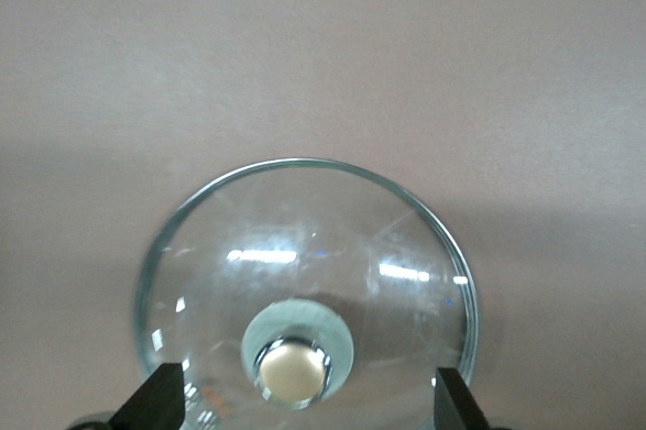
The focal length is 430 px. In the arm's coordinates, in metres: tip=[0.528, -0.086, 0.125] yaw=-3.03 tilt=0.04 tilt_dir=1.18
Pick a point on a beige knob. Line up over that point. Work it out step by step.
Beige knob: pixel (293, 368)
Where the gripper would land: (323, 307)
Offset right in the picture ≈ -0.016 m
Offset up in the picture ≈ -0.028 m
Picture right, in the arm's axes = (cos(yaw), sin(yaw)) = (cos(-3.03), sin(-3.03)) = (-0.994, -0.111)
Picture up, in the arm's axes = (-sin(yaw), cos(yaw)) = (0.111, -0.994)
Move = offset right × picture right + offset up × picture up = -0.016 × (-0.994, -0.111) + (-0.028) × (0.111, -0.994) = (0.013, 0.030) m
Goal = tip + move = (0.528, -0.086) + (0.013, 0.030) = (0.541, -0.056) m
Distance to move = √(0.013² + 0.030²) = 0.033 m
Lined up before moving (within 0.02 m)? 0.033 ≥ 0.02, so no
